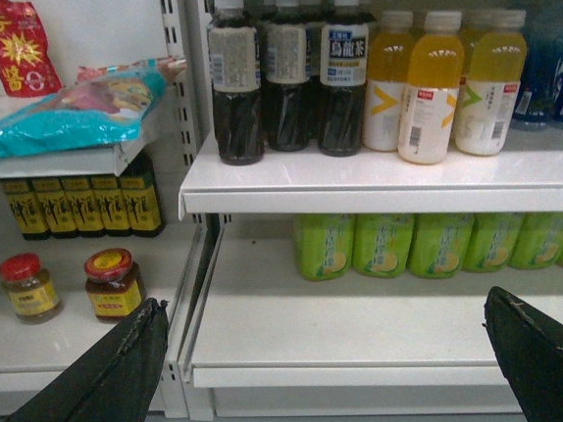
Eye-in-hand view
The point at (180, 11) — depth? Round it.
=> approx. 73 centimeters
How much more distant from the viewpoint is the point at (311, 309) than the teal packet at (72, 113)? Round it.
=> approx. 22 centimeters
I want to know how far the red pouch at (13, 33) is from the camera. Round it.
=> approx. 67 centimeters
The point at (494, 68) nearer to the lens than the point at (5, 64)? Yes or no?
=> yes
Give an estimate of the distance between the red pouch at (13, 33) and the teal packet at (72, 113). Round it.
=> approx. 36 centimeters
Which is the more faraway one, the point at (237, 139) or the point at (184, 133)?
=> the point at (184, 133)
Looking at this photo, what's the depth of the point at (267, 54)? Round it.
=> approx. 54 centimeters
